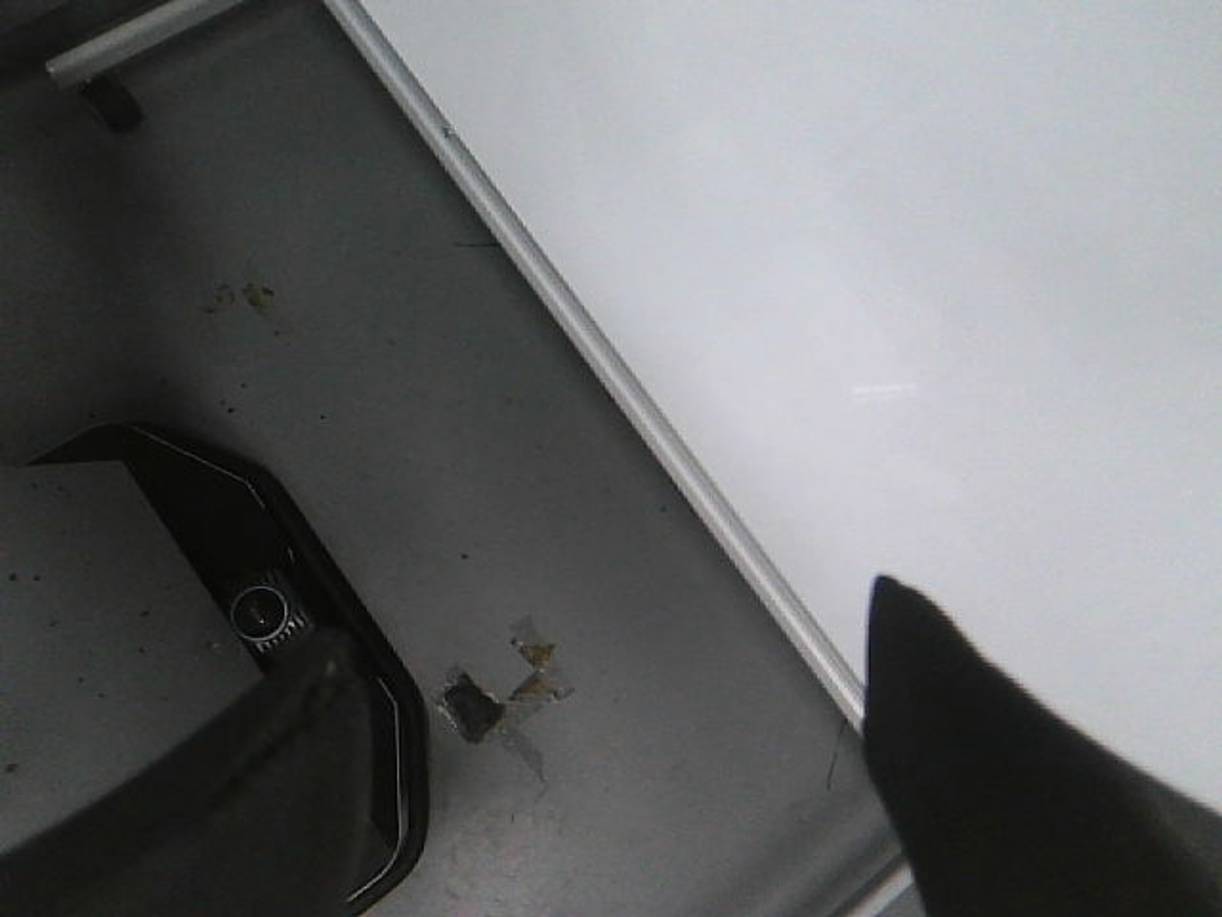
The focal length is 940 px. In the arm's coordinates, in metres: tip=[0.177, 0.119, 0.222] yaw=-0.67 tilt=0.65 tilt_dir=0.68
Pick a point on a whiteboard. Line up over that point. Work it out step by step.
Whiteboard: at (881, 256)
Spot straight below the gripper: (487, 701)
Gap right in the picture ~ 0.120 m
Gap up in the picture ~ 0.146 m
Picture right, in the arm's axes = (cos(yaw), sin(yaw)) = (cos(-0.67), sin(-0.67)) = (0.784, -0.621)
Picture up, in the arm's axes = (-sin(yaw), cos(yaw)) = (0.621, 0.784)
Move = gap right * picture right + gap up * picture up = 0.120 * (0.784, -0.621) + 0.146 * (0.621, 0.784) = (0.185, 0.040) m
Target = tip + move = (0.177, 0.119) + (0.185, 0.040) = (0.362, 0.159) m
Length of the move = sqrt(0.185**2 + 0.040**2) = 0.189 m
Lined up to begin with (within 0.02 m)? 0.189 >= 0.02, so no
